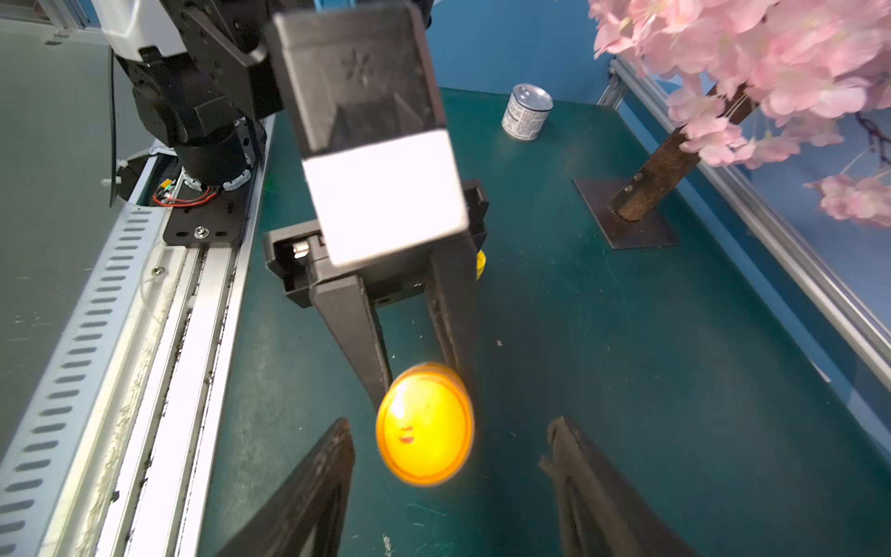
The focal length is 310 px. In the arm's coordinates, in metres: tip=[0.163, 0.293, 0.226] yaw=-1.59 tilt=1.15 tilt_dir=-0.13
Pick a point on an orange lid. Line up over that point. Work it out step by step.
Orange lid: pixel (425, 414)
Spot straight below the gripper: (444, 442)
Offset right in the picture ~ -0.007 m
Offset up in the picture ~ 0.007 m
Picture right, in the arm's axes = (cos(yaw), sin(yaw)) = (cos(-1.59), sin(-1.59)) = (-0.019, -1.000)
Picture up, in the arm's axes = (-sin(yaw), cos(yaw)) = (1.000, -0.019)
Move = offset right * picture right + offset up * picture up = -0.007 * (-0.019, -1.000) + 0.007 * (1.000, -0.019) = (0.007, 0.007) m
Goal = tip + move = (0.163, 0.293) + (0.007, 0.007) = (0.170, 0.300) m
Distance to move = sqrt(0.007**2 + 0.007**2) = 0.010 m
Lined up to begin with (within 0.02 m)? 0.010 < 0.02, so yes
